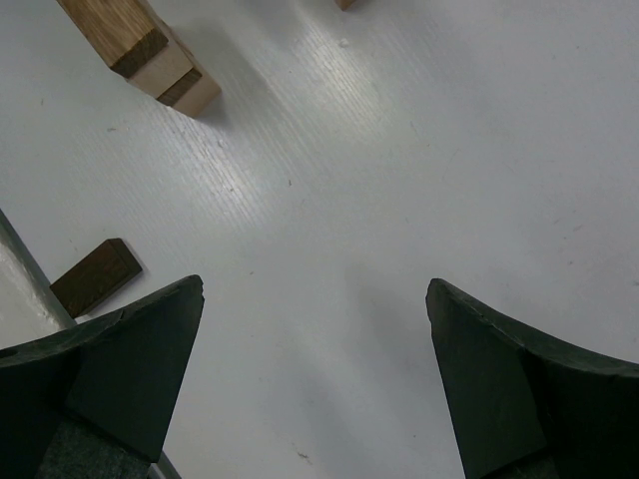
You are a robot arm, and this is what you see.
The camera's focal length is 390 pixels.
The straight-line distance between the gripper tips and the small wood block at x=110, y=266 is 19.3 centimetres.
